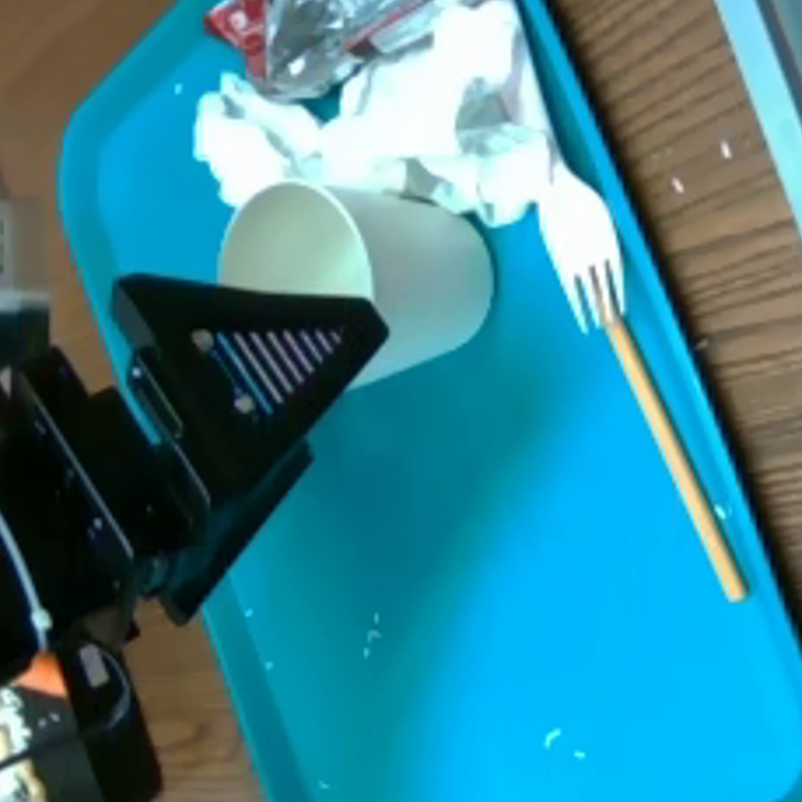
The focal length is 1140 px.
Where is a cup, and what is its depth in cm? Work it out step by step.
Location: (320, 239)
Opposite edges: (262, 189), (463, 342)
Size in pixels = √((463 - 262)² + (342 - 189)²) = 253 px
Real size ≈ 9.1 cm
Depth = focal length × real size / size in pixels = 1140 × 9.1 / 253 = 41.0 cm
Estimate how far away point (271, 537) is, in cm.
54.7
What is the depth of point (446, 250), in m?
0.41
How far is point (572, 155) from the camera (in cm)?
40.0
